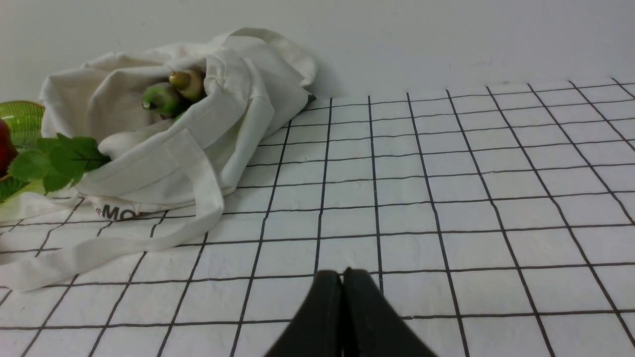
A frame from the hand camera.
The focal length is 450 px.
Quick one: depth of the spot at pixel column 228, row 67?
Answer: Approx. 41.9 centimetres
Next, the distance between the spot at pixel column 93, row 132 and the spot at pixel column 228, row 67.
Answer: Approx. 14.6 centimetres
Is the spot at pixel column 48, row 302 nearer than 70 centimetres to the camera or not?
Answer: Yes
